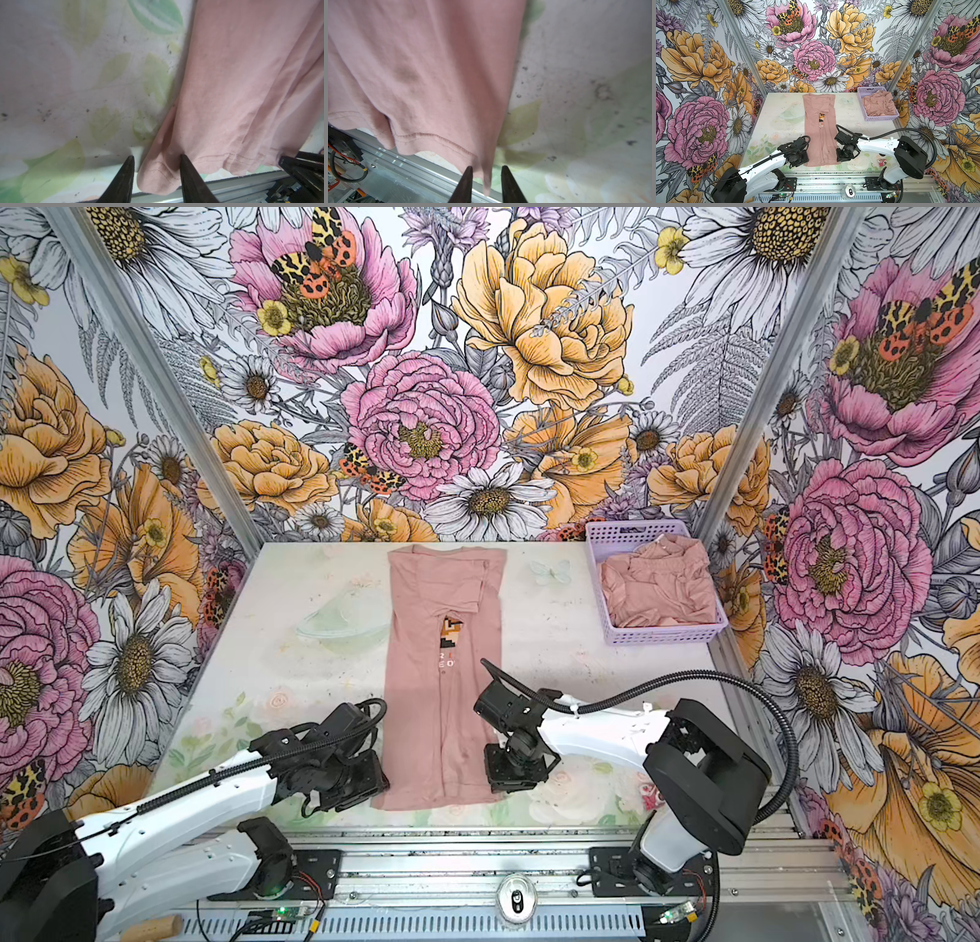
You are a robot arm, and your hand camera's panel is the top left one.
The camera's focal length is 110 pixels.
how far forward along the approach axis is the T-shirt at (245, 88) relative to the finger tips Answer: 23 millimeters.
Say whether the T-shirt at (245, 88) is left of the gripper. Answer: No
